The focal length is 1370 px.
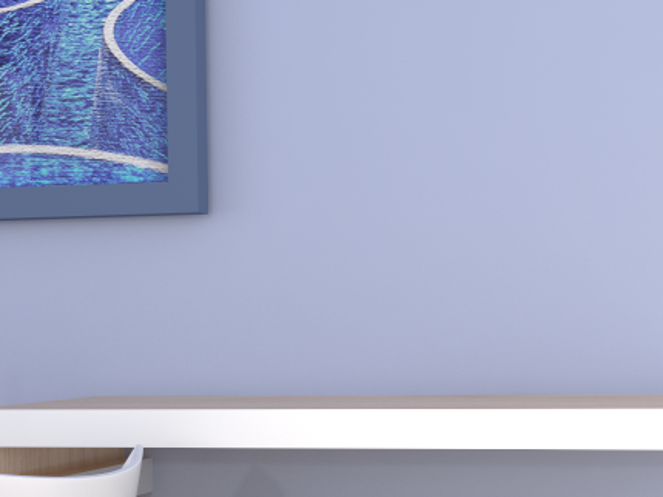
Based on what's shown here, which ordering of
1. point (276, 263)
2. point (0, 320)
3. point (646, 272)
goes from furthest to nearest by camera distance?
point (0, 320), point (276, 263), point (646, 272)

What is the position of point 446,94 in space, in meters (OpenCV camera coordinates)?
(0.22, -0.29, 2.60)

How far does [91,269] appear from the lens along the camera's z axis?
280 centimetres

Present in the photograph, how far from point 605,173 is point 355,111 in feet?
1.63

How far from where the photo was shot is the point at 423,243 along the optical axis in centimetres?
260

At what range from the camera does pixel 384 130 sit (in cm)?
263

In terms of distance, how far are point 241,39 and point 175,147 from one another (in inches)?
9.9

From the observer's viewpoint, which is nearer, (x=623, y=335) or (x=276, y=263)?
(x=623, y=335)

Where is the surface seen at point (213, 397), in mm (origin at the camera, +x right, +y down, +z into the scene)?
(-223, 285, 2635)

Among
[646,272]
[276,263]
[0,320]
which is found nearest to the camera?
[646,272]

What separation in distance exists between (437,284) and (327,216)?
0.25 m

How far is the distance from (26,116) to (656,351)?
1305 millimetres

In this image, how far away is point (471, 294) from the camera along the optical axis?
2.56 meters

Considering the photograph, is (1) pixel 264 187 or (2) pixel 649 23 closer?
(2) pixel 649 23

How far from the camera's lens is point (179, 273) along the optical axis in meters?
2.74

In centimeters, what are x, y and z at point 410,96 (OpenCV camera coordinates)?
(15, -29, 262)

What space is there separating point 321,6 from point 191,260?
1.81 feet

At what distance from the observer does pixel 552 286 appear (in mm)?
2517

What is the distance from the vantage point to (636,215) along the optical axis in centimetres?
248

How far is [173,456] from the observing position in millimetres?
2727

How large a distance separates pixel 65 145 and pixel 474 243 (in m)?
0.82

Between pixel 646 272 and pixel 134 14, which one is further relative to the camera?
pixel 134 14

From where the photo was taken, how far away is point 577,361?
2.49m
